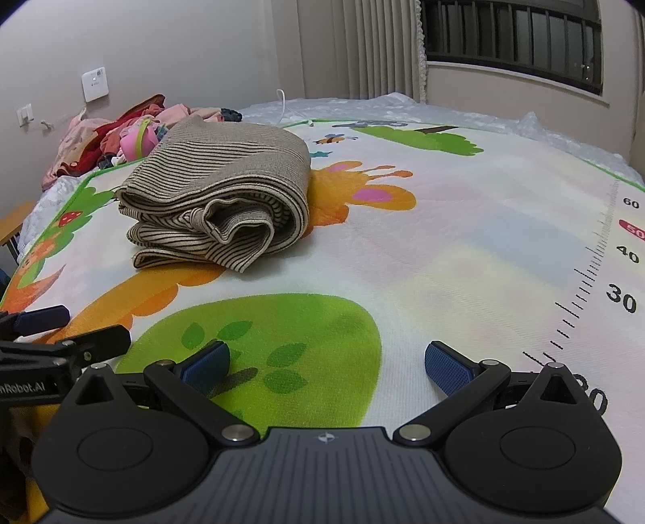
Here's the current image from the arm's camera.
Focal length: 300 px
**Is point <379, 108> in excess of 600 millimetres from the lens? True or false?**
True

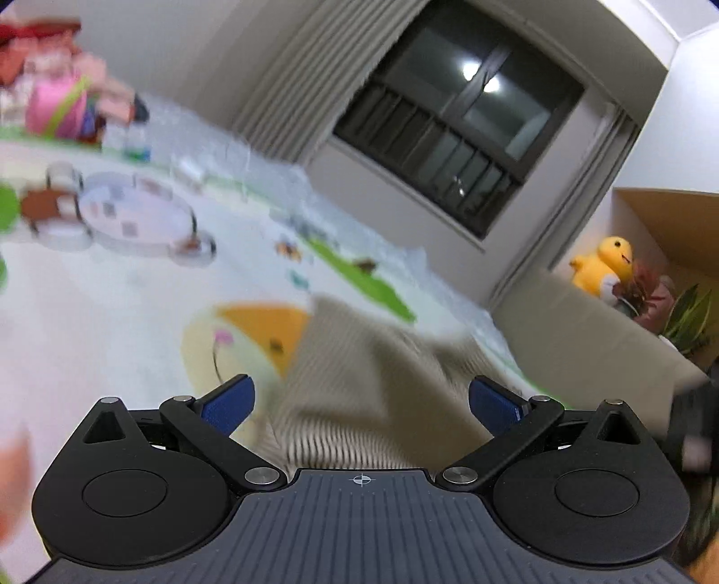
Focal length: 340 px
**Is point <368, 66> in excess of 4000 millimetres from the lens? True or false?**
False

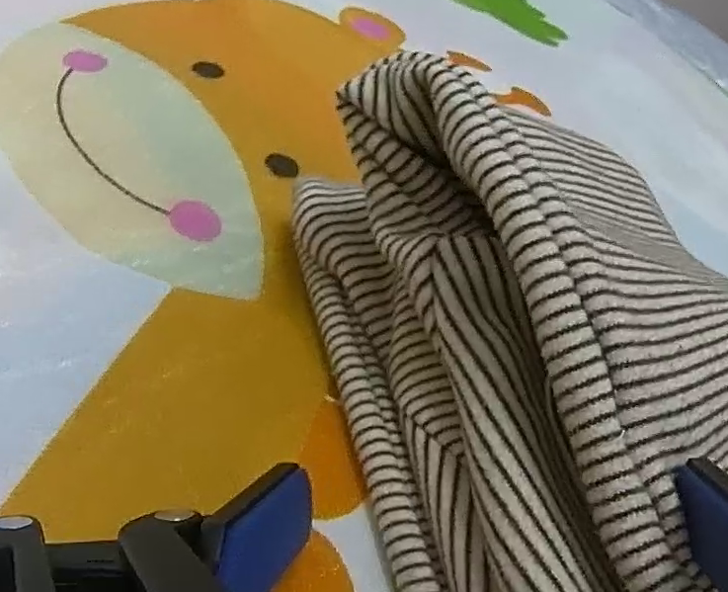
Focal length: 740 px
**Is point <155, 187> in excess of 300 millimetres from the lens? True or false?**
False

